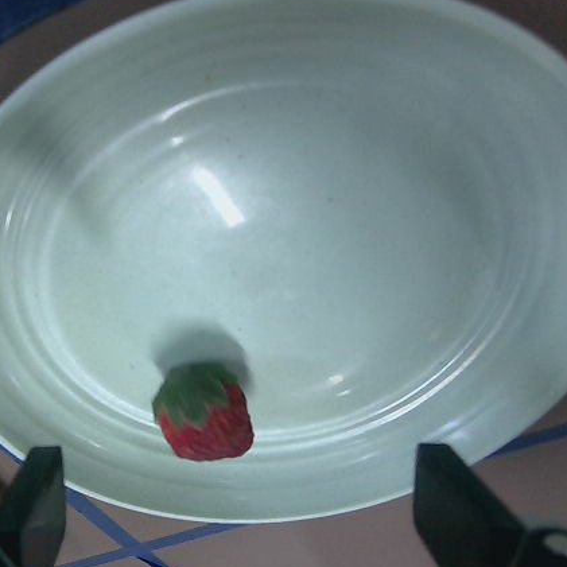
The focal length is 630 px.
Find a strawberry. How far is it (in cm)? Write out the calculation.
Location: (199, 403)
Endpoints: (190, 364), (211, 460)
Apparent size = √((211 − 190)² + (460 − 364)²) = 98 px
Real size ≈ 3.4 cm
Depth = focal length × real size / apparent size = 630 × 3.4 / 98 = 21.9 cm
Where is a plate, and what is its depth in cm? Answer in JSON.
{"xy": [331, 190], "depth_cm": 17.0}
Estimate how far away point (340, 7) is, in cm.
12.3
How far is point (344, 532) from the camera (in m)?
0.31
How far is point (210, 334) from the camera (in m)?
0.21
